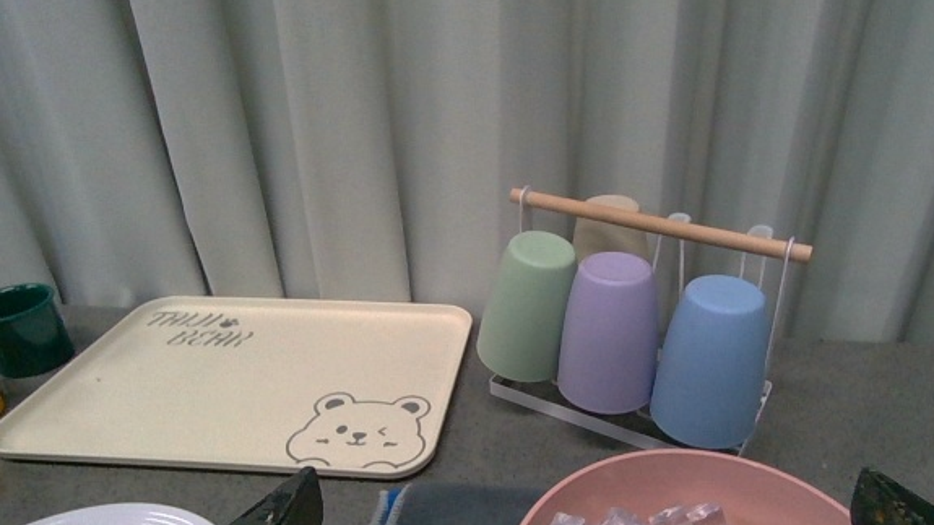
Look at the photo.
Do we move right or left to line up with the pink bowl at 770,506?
Right
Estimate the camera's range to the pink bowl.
14.6 inches
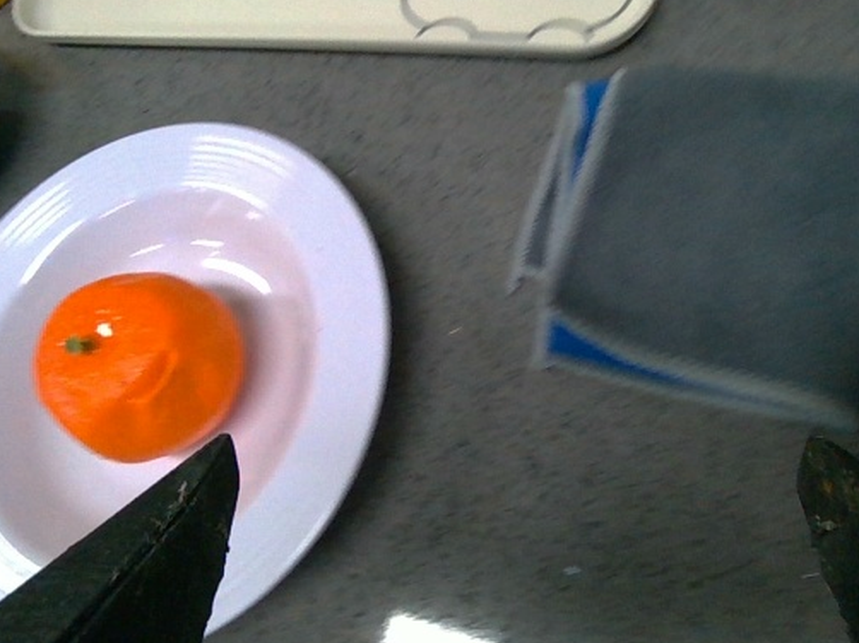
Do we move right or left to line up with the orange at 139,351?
Left
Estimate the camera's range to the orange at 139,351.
9.6 inches
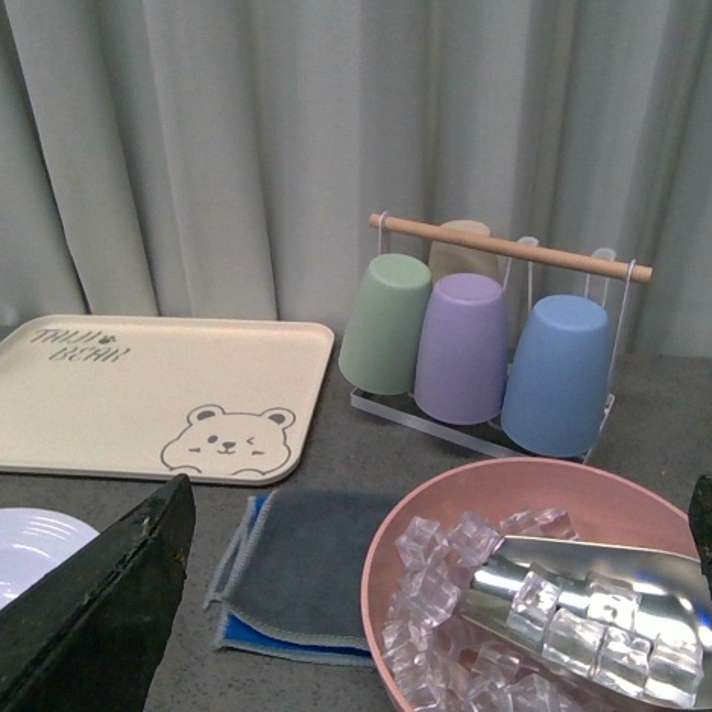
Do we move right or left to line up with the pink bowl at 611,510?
Right
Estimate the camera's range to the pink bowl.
14.7 inches
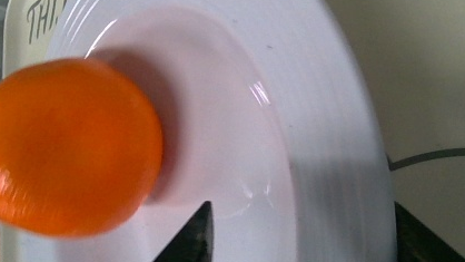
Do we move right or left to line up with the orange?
Left
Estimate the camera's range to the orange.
5.7 inches
